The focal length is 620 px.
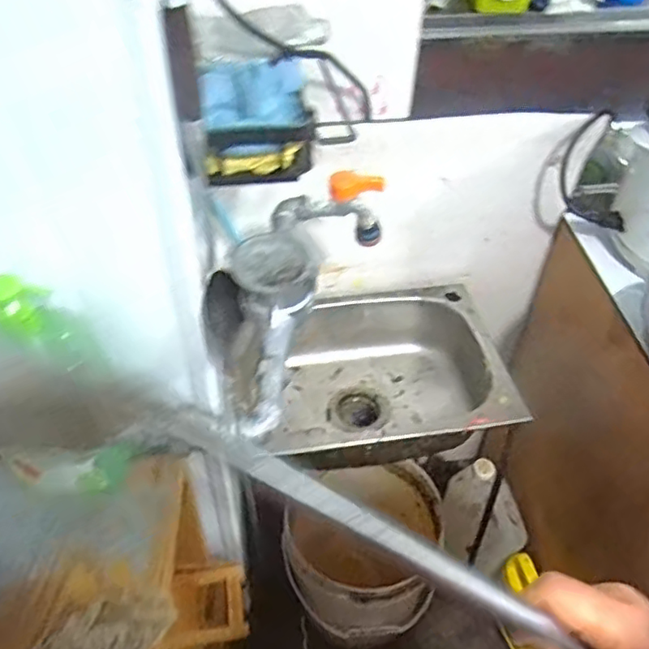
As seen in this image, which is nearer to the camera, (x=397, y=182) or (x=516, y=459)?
(x=397, y=182)

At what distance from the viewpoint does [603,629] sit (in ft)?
1.059

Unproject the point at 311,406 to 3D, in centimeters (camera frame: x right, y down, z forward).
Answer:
(-2.3, 15.2, 113.4)

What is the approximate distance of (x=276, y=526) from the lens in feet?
3.929

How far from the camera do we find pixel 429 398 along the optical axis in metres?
1.166

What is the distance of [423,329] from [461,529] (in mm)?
473

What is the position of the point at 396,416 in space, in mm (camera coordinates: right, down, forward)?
(128, 164, 1095)

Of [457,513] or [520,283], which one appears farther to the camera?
[457,513]

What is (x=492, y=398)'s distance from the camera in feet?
3.261

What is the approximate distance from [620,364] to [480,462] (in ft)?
1.512

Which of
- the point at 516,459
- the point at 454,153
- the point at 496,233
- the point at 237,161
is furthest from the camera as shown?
the point at 516,459

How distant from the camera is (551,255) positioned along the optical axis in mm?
1138

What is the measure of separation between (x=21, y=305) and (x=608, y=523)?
0.983 m

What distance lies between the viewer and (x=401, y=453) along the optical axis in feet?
3.158

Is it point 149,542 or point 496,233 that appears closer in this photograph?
point 149,542

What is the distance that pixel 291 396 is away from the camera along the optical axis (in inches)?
44.44

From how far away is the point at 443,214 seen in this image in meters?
1.090

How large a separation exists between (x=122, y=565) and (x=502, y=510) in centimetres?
89.4

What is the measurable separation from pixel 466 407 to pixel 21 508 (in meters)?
0.760

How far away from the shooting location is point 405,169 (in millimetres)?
1031

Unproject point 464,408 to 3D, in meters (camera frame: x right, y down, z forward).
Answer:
(0.263, 0.158, 1.158)

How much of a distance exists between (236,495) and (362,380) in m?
0.331

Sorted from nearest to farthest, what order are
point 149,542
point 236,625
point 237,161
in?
point 237,161 < point 149,542 < point 236,625
